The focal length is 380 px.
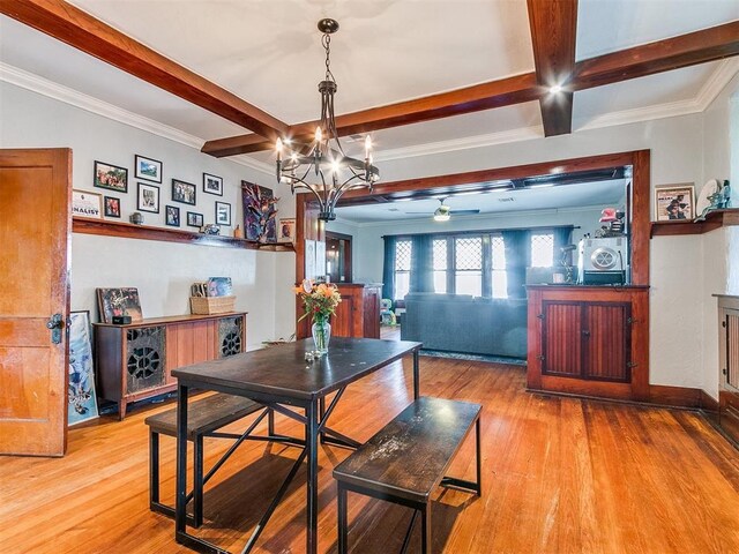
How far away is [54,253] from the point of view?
2.57m

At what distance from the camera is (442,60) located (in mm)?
2670

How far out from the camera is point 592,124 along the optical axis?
370cm

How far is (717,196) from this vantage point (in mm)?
2854

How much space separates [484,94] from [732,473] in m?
2.94

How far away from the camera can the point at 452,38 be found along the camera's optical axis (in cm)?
243

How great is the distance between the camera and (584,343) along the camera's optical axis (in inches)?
145

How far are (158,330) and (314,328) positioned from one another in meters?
2.04

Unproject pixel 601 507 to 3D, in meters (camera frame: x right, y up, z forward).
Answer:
(1.17, -1.16, 1.92)

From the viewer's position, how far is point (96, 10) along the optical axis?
7.18ft

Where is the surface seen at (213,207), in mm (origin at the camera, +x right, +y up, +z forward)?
(-1818, 812, 4414)

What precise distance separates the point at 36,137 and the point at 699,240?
5553 mm

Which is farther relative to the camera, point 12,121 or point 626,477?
point 12,121

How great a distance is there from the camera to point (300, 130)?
3752 mm

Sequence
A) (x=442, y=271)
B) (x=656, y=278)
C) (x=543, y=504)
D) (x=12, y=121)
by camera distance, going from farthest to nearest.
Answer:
1. (x=442, y=271)
2. (x=656, y=278)
3. (x=12, y=121)
4. (x=543, y=504)

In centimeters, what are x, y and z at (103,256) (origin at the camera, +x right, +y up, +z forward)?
(-236, 18, 337)

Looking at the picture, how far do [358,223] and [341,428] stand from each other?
772cm

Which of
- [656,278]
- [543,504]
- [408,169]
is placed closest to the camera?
[543,504]

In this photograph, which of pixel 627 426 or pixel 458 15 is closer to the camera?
pixel 458 15

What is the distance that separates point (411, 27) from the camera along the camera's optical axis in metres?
2.32

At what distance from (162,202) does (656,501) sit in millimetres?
4485

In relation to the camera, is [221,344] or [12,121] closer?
[12,121]

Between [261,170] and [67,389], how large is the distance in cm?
336
